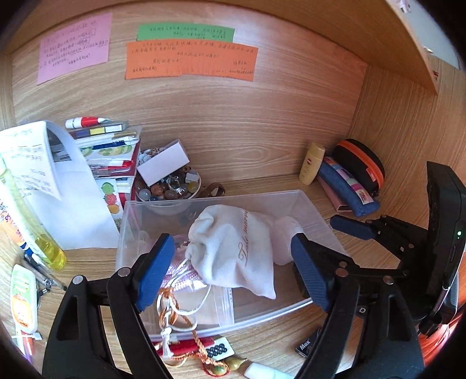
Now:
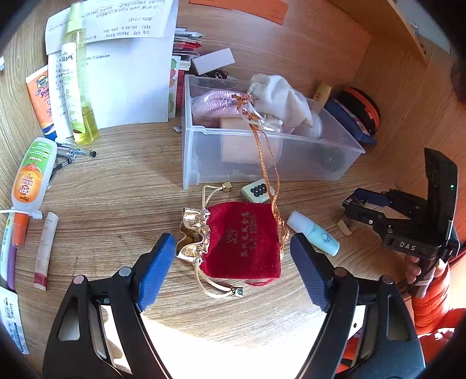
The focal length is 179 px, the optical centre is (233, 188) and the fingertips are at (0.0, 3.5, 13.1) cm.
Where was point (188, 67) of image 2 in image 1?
[129, 188]
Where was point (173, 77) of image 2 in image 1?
[116, 203]
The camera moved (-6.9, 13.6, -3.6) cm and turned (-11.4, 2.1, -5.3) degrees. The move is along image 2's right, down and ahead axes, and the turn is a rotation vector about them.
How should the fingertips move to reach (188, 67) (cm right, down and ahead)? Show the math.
In image 1: (129, 188)
Lens distortion: too large to triangulate
Depth by eye ≈ 22.5 cm
Right of the camera ≈ -7.0 cm
Down from the camera ≈ -18.7 cm
Offset = (right, down, depth) − fingertips = (-7.0, -18.7, 22.5) − (0.0, 3.5, 13.1) = (-7.0, -22.2, 9.4) cm
Between the fingers? no
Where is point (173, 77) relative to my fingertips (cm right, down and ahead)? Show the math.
In image 1: (116, 203)
Lens distortion: too large to triangulate
Depth by eye ≈ 22.7 cm
Right of the camera ≈ -9.1 cm
Down from the camera ≈ -17.1 cm
Offset = (right, down, depth) − fingertips = (-9.1, -17.1, 22.7) − (0.0, 3.5, 13.1) = (-9.1, -20.6, 9.6) cm
Between the fingers? no
